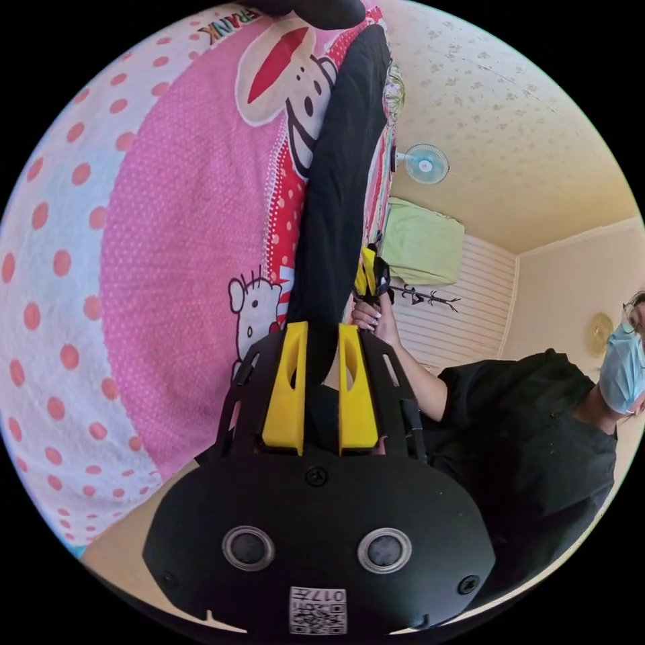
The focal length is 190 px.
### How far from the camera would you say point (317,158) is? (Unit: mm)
179 millimetres

